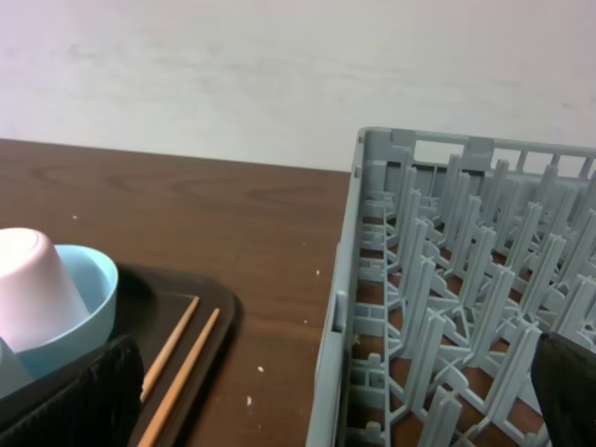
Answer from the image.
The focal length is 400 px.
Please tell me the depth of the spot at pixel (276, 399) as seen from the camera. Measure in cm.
About 27.6 centimeters.
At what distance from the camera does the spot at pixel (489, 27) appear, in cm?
About 49.1 centimeters.
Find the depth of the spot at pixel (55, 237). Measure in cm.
About 43.8 centimeters.
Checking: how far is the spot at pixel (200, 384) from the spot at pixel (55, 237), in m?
About 0.263 meters.
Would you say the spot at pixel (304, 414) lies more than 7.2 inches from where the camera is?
Yep.
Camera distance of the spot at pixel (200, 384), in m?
About 0.280 meters.
